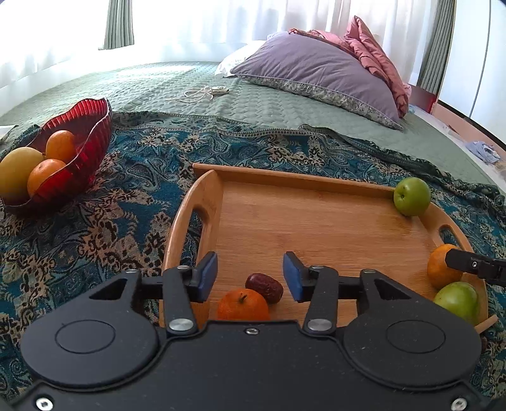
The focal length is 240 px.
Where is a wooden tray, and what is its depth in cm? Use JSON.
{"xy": [316, 228], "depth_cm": 25.4}
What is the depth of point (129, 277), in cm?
8.5
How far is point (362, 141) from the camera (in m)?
0.464
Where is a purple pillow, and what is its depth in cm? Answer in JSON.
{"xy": [316, 73], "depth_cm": 74.5}
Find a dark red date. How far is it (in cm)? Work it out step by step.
Location: (264, 284)
Edges: (248, 275), (281, 298)
Size in pixels = √((281 − 248)² + (298 − 275)²) = 40 px
Real size ≈ 3.1 cm
Distance = focal length × real size ÷ size in pixels = 240 × 3.1 ÷ 40 = 18.6 cm
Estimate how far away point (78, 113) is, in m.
0.298
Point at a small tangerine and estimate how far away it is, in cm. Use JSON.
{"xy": [242, 305], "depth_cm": 14.7}
